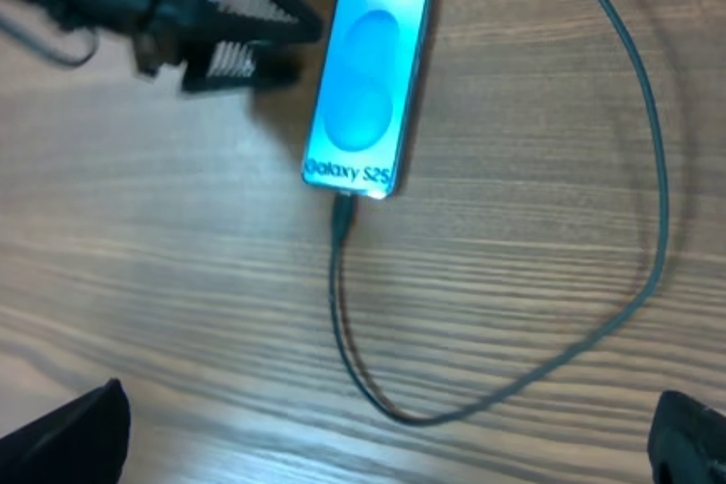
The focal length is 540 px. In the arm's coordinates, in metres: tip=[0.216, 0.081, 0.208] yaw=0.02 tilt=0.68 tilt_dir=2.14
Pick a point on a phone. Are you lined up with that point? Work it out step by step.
Phone: at (352, 161)
Going straight down, the gripper lands at: (546, 332)
Error right in the image ≈ -0.119 m
Error up in the image ≈ 0.105 m
Image right, in the arm's axes = (cos(yaw), sin(yaw)) = (cos(0.02), sin(0.02)) = (1.000, 0.020)
Image up, in the arm's axes = (-sin(yaw), cos(yaw)) = (-0.020, 1.000)
Move = error right × image right + error up × image up = -0.119 × (1.000, 0.020) + 0.105 × (-0.020, 1.000) = (-0.121, 0.103) m
New position = tip + move = (0.216, 0.081) + (-0.121, 0.103) = (0.095, 0.184) m
Distance to move = √((-0.121)² + 0.103²) = 0.159 m
Lined up (within 0.02 m)? 0.159 ≥ 0.02, so no
